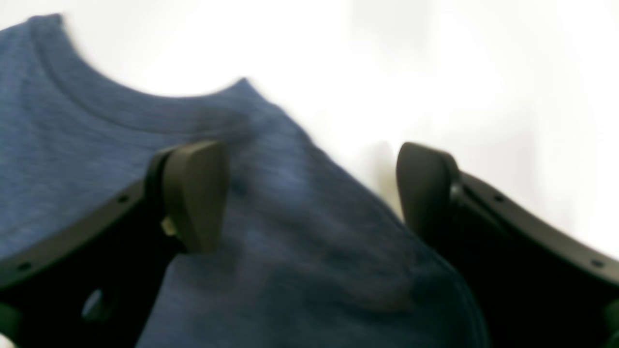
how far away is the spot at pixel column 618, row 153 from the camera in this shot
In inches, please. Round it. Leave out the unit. 5
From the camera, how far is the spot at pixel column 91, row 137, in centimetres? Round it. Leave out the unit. 12
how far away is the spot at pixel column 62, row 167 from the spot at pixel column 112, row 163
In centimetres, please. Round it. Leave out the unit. 2
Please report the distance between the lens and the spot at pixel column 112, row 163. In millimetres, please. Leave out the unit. 117
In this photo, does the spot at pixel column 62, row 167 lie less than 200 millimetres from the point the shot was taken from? Yes.
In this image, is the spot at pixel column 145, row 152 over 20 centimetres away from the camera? No.
